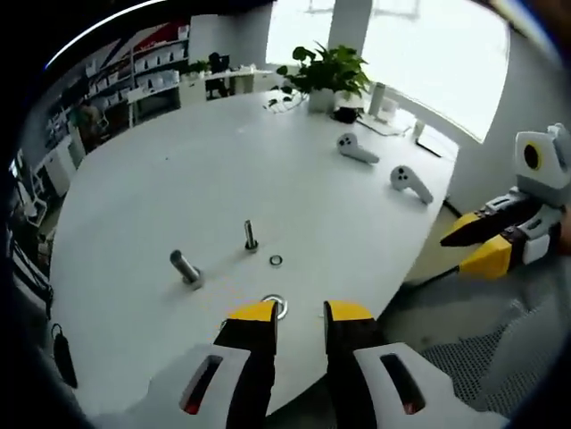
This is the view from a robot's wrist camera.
Next: depth of the surface at x=446, y=138 minus depth of the surface at x=318, y=151.
Answer:
Looks like 0.612 m.
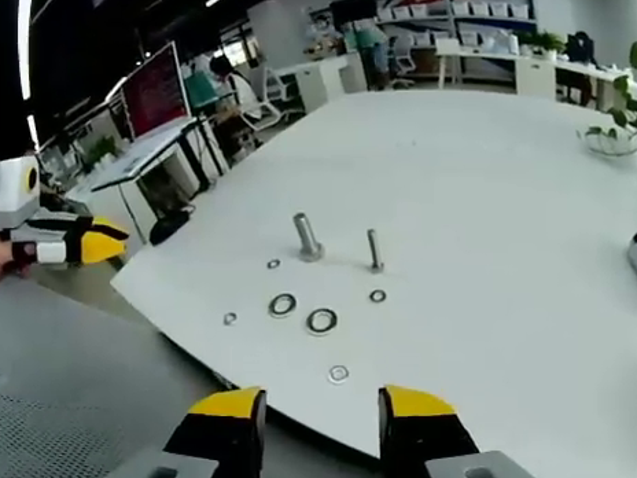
Next: depth of the surface at x=229, y=360 minus depth of the surface at x=522, y=364.
Answer:
Looks like 0.098 m.
